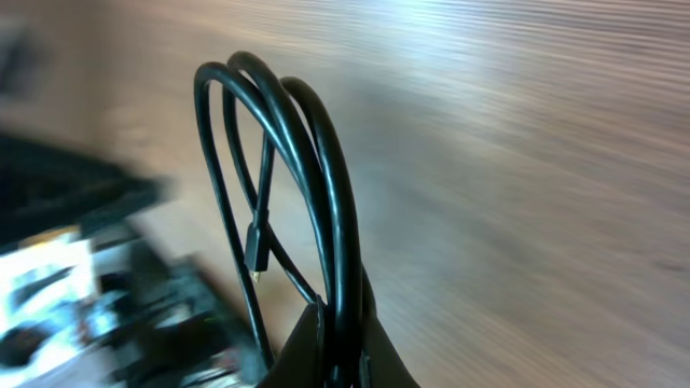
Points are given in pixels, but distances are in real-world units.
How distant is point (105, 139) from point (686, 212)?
94.5 cm

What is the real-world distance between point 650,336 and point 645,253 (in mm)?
46

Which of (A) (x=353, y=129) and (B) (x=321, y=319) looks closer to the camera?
(B) (x=321, y=319)

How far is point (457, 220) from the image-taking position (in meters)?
0.243

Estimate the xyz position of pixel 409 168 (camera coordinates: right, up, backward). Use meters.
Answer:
(0.050, 0.018, -0.260)

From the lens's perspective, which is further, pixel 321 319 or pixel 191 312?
pixel 191 312

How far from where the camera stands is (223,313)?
491mm

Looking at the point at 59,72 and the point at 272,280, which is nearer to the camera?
the point at 272,280

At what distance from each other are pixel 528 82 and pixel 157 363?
44.9cm

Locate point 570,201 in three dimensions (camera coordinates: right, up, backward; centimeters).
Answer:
(12.8, -0.4, -19.4)

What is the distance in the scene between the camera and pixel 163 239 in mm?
664

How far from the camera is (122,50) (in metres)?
0.602

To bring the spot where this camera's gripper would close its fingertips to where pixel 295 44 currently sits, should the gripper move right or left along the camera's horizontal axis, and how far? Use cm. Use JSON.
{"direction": "left", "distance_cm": 4.1}

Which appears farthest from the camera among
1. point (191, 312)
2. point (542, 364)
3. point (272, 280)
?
point (191, 312)

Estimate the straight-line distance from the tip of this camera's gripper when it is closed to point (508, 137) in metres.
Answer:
0.167

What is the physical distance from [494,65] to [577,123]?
0.057m

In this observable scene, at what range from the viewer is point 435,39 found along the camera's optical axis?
8.93 inches

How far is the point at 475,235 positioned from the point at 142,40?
56.6 centimetres

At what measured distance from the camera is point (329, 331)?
8.2 centimetres

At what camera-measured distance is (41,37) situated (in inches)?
25.23

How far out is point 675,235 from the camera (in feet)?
0.549

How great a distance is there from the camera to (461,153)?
23.1 cm

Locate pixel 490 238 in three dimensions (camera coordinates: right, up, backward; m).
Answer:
(0.098, -0.030, -0.230)

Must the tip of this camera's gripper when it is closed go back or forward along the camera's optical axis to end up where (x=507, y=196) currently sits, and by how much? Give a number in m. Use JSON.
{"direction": "forward", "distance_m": 0.122}

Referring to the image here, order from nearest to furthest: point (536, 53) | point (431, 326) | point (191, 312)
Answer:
point (536, 53) → point (431, 326) → point (191, 312)

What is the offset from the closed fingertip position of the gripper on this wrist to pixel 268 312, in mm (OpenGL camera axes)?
(-93, -118, -353)
